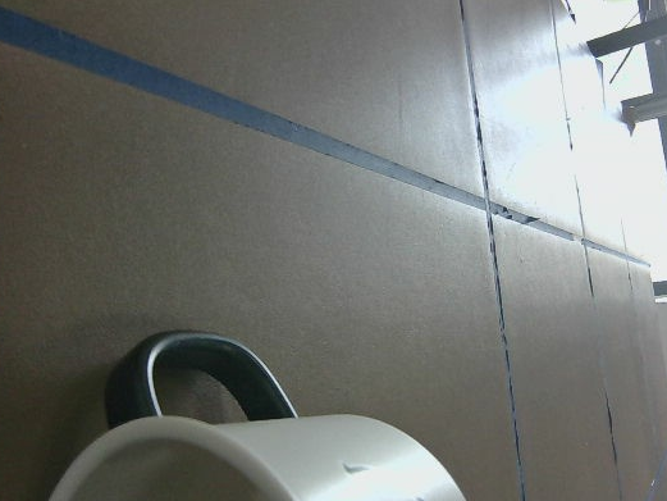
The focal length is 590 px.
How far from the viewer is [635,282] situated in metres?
1.130

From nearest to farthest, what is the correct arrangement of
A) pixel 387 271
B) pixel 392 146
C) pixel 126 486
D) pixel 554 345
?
pixel 126 486 → pixel 387 271 → pixel 392 146 → pixel 554 345

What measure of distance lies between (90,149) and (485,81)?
42.3cm

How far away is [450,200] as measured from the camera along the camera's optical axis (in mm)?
418

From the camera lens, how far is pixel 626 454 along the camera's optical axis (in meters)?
0.821

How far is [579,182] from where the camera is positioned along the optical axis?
2.656ft

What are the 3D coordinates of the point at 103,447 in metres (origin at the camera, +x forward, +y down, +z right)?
(0.142, 0.047, -0.055)

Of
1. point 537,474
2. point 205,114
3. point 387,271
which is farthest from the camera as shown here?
point 537,474

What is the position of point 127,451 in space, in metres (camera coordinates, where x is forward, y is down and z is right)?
(0.145, 0.049, -0.050)

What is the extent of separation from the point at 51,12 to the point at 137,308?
93 mm

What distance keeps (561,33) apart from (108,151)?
32.53 inches

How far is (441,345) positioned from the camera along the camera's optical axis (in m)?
0.373

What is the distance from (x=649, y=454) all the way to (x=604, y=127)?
22.44 inches

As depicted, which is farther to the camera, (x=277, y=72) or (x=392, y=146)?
(x=392, y=146)

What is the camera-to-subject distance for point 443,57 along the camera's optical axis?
0.448 m

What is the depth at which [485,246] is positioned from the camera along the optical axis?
468 mm

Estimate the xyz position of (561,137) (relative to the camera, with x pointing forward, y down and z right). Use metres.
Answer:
(0.755, -0.143, 0.289)

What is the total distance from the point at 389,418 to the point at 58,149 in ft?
0.686

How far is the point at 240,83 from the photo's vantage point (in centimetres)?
24.5

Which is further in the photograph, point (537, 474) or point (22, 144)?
point (537, 474)

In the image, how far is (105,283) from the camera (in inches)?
7.06

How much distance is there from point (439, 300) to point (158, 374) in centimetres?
22.8

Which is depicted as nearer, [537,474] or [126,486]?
[126,486]
